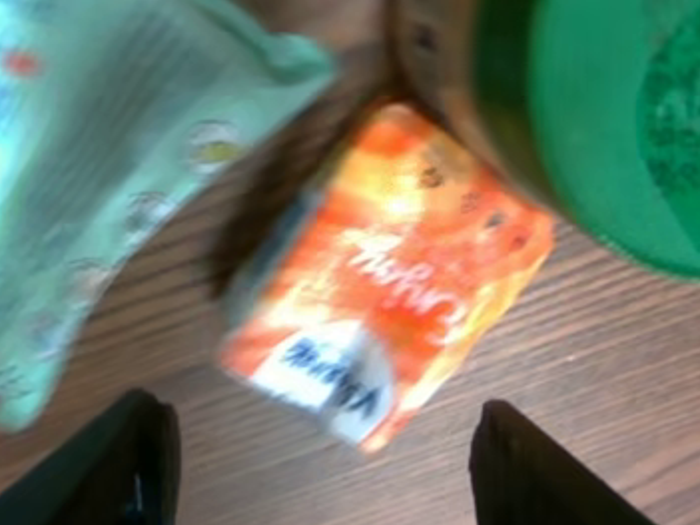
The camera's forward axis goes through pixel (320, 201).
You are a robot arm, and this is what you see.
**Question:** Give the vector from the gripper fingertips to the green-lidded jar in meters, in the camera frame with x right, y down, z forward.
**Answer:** (0.044, -0.055, -0.018)

